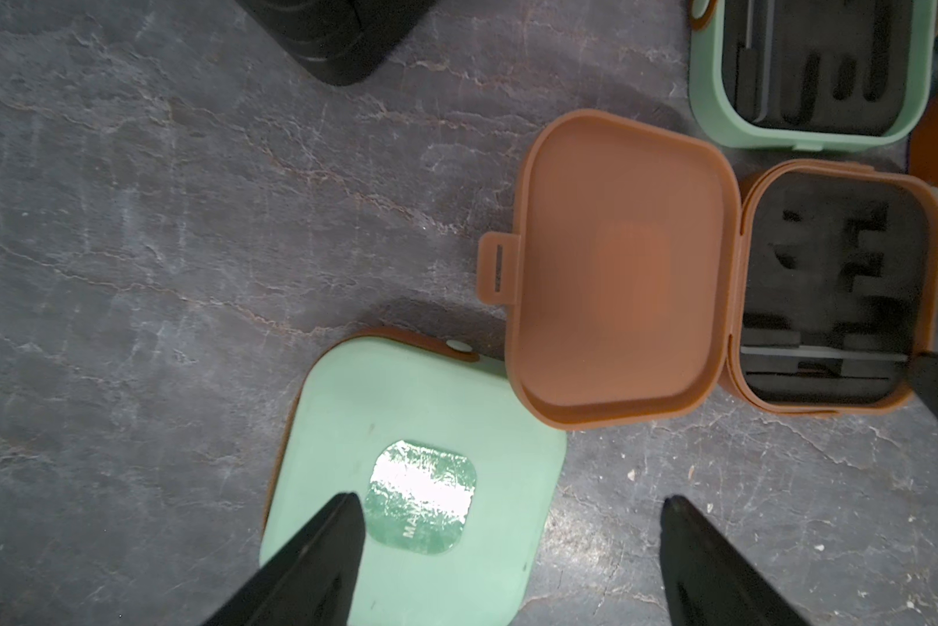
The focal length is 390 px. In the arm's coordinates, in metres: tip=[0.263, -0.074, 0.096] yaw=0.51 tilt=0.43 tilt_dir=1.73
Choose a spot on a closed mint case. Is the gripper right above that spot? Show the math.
Closed mint case: at (428, 400)
Where the gripper would land: (483, 424)
Gap right in the image ≈ -0.021 m
Gap up in the image ≈ 0.010 m
Image right, in the arm's axes = (cos(yaw), sin(yaw)) = (cos(0.51), sin(0.51)) = (0.873, 0.488)
Image up, in the arm's axes = (-sin(yaw), cos(yaw)) = (-0.488, 0.873)
Move = gap right · image right + gap up · image up = -0.021 · (0.873, 0.488) + 0.010 · (-0.488, 0.873) = (-0.023, -0.002) m
New position = tip + move = (0.263, -0.074) + (-0.023, -0.002) = (0.240, -0.076) m
Distance to move = √((-0.023)² + (-0.002)²) = 0.023 m
Lined up (within 0.02 m)? 0.023 ≥ 0.02, so no
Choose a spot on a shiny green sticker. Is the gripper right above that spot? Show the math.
Shiny green sticker: at (420, 496)
Where the gripper would land: (483, 424)
Gap right in the image ≈ -0.025 m
Gap up in the image ≈ -0.026 m
Image right, in the arm's axes = (cos(yaw), sin(yaw)) = (cos(0.51), sin(0.51)) = (0.873, 0.488)
Image up, in the arm's axes = (-sin(yaw), cos(yaw)) = (-0.488, 0.873)
Move = gap right · image right + gap up · image up = -0.025 · (0.873, 0.488) + (-0.026) · (-0.488, 0.873) = (-0.009, -0.035) m
New position = tip + move = (0.263, -0.074) + (-0.009, -0.035) = (0.254, -0.109) m
Distance to move = √((-0.009)² + (-0.035)²) = 0.036 m
Lined up (within 0.02 m)? 0.036 ≥ 0.02, so no
